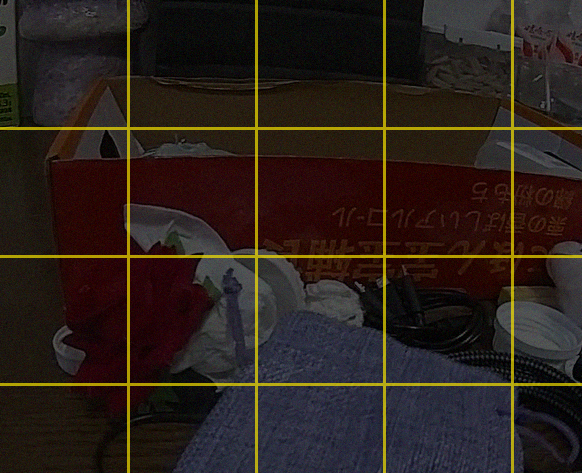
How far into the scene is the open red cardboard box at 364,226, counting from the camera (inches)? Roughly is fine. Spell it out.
eleven inches
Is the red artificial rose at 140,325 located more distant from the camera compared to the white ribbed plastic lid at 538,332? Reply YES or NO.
NO
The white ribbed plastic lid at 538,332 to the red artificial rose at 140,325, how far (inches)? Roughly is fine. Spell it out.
seven inches
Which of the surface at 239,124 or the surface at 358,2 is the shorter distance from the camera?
the surface at 239,124
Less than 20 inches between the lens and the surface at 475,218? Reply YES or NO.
YES
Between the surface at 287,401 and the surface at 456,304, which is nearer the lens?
the surface at 287,401
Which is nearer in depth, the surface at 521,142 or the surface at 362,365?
the surface at 362,365
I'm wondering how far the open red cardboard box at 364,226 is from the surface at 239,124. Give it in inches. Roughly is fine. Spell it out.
nine inches
